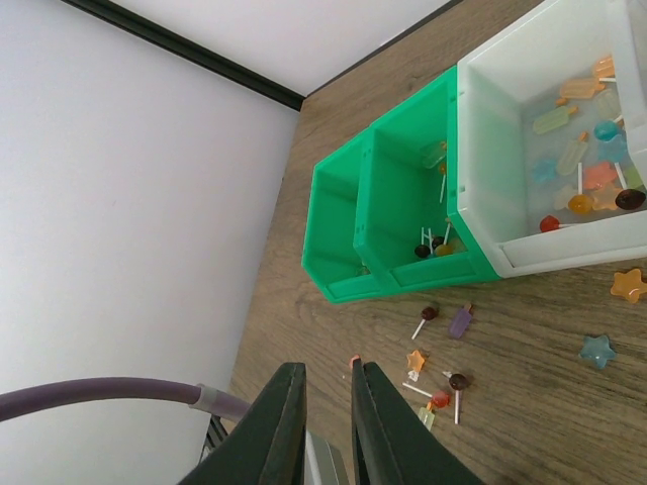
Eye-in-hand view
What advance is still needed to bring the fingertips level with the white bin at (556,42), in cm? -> Projected onto the approach axis, the distance from the fingertips to the white bin at (556,42) comes to 26.4 centimeters.
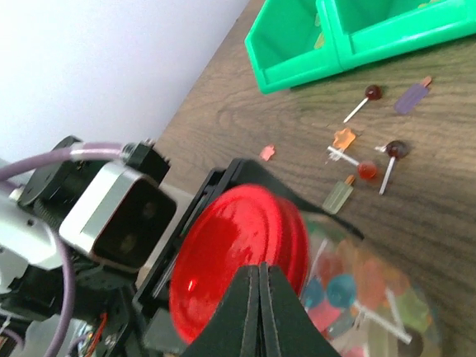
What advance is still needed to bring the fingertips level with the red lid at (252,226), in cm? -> Projected onto the approach axis, the distance from the fingertips to the red lid at (252,226) comes to 2.7 centimeters.
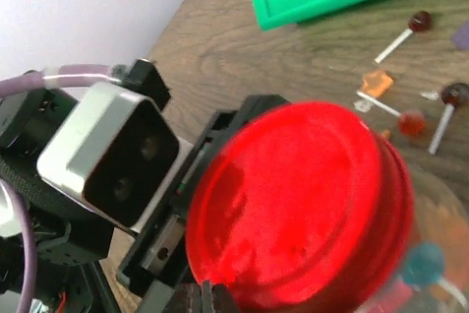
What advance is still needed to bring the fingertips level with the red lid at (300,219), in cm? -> Projected onto the approach axis, the distance from the fingertips to the red lid at (300,219) comes to 0.9 centimeters.
